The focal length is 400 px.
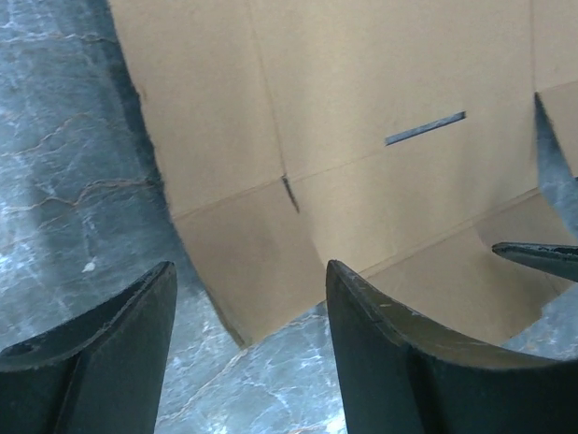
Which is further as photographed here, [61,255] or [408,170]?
[408,170]

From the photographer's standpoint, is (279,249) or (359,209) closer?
(279,249)

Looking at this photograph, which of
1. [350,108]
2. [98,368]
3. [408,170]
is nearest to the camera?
[98,368]

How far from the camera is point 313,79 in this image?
0.188m

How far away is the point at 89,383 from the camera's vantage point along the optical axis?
0.218ft

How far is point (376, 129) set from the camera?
0.210 m

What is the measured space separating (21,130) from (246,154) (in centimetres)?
8.7

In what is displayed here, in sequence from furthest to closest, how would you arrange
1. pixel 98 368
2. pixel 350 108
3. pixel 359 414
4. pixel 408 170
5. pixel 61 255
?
pixel 408 170, pixel 350 108, pixel 61 255, pixel 359 414, pixel 98 368

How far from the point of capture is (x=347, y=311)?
0.112m

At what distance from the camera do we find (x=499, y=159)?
26.0 cm

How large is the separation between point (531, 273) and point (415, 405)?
21.5cm

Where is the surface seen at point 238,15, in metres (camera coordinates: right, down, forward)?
(-0.021, -0.084, 0.167)

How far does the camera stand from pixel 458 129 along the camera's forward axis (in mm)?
238

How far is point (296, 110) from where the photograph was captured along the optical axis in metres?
0.187

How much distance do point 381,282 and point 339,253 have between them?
31 mm

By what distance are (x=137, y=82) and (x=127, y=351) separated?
0.343ft

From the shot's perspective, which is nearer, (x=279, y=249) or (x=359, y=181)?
(x=279, y=249)

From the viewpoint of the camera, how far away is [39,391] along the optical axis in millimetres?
51

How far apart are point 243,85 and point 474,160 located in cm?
15.2

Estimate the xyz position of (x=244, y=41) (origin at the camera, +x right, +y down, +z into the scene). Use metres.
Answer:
(-0.019, -0.074, 0.170)

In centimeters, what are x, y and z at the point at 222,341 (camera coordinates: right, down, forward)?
(-3.2, 5.9, 18.7)

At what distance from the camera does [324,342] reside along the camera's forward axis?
21.7 centimetres

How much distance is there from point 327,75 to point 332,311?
0.113 meters
